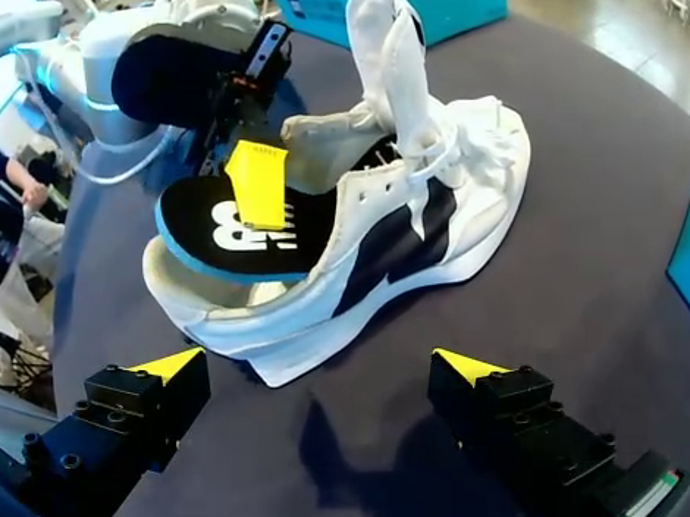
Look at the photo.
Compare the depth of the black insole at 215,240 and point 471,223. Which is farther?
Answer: point 471,223
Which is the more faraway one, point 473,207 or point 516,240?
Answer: point 516,240
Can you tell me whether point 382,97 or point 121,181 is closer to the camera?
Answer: point 382,97
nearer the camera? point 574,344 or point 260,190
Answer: point 260,190
